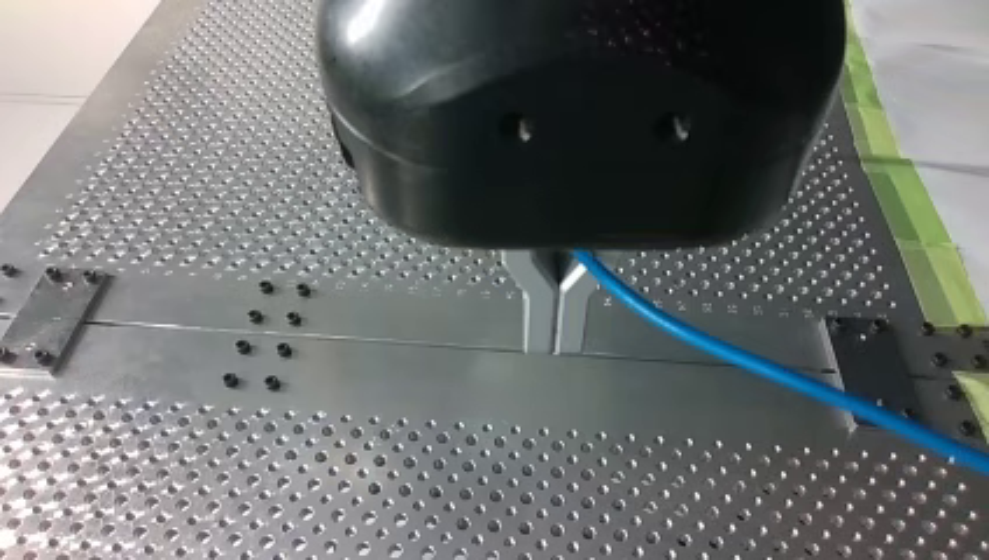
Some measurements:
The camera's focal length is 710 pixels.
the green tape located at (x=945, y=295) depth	58.6 centimeters
